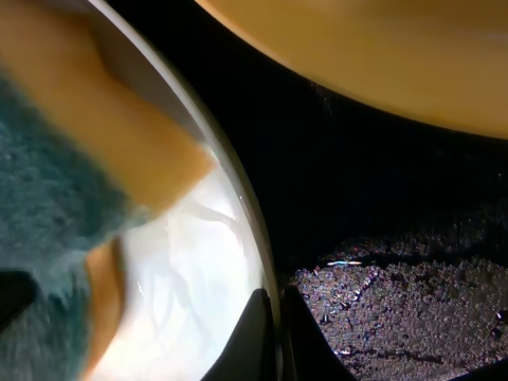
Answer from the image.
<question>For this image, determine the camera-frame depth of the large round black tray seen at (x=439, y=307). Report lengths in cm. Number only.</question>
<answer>9.7</answer>
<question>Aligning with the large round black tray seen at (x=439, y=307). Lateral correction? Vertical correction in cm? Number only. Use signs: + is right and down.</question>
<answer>[4.9, 0.0]</answer>
